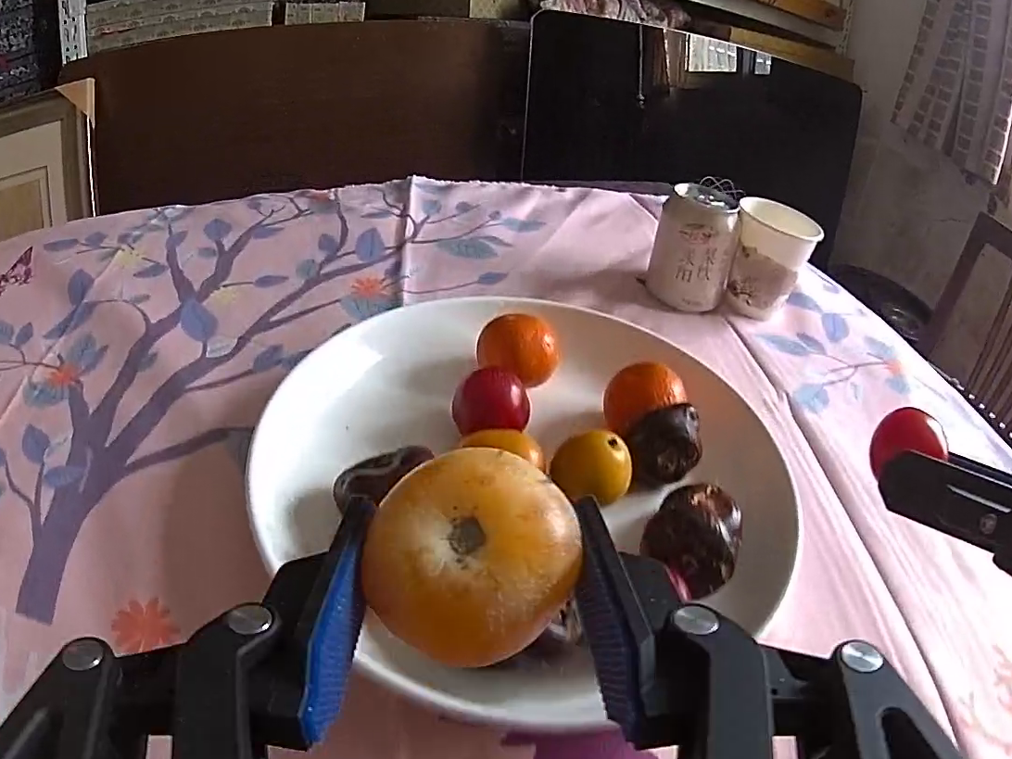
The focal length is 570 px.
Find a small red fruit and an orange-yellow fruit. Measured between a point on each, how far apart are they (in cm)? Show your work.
Small red fruit: at (489, 396), depth ≈ 27.2 cm
Orange-yellow fruit: at (469, 563), depth ≈ 9.5 cm
Gap in the image plane ≈ 2.4 cm
Depth gap = 27.2 - 9.5 = 17.7 cm
Distance = √(gap in the image plane² + depth gap²) = √(2.4² + 17.7²) = 17.9 cm
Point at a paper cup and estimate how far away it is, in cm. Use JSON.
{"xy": [778, 237], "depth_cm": 37.6}
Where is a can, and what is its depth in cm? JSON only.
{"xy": [690, 246], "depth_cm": 39.6}
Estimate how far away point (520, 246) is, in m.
0.486
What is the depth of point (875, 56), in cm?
106.9
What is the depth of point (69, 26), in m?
0.749
